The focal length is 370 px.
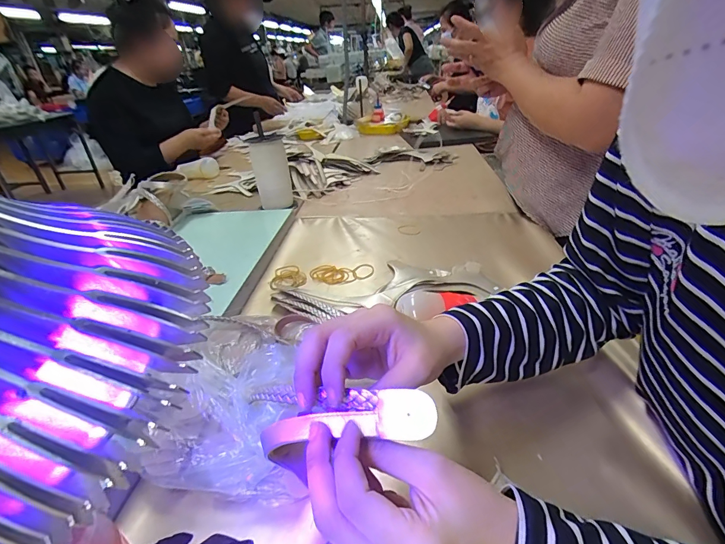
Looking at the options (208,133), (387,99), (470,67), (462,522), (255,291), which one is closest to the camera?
(462,522)

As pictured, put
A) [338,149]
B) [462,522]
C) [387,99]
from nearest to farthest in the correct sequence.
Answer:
[462,522] < [338,149] < [387,99]

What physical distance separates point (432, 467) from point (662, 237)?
9.78 inches

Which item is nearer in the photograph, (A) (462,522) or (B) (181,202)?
(A) (462,522)

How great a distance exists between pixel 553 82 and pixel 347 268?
1.389 ft

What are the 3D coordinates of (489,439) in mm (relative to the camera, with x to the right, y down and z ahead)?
(121, 160, 353)

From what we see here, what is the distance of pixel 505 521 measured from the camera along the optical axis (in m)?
0.209

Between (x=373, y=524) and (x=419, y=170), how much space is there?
1039mm

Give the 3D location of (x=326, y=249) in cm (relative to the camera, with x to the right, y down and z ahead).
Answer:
(-6.9, -4.2, 69.9)

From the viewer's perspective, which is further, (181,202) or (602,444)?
(181,202)

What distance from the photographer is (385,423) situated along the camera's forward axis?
8.27 inches

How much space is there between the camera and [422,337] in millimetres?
270

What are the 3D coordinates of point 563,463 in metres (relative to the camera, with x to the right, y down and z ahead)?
(0.178, 0.169, 0.327)

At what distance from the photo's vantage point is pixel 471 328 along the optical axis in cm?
31.5

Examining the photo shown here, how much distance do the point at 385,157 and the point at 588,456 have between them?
3.472ft

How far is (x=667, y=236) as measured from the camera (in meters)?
0.280

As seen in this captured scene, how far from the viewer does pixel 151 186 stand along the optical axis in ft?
2.382

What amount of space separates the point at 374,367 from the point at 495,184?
778mm

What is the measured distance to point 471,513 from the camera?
0.647 feet

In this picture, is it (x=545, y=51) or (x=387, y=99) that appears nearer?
(x=545, y=51)

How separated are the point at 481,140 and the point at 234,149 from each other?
0.980m

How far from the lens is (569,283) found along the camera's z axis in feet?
1.180

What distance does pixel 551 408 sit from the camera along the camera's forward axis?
37.5 centimetres
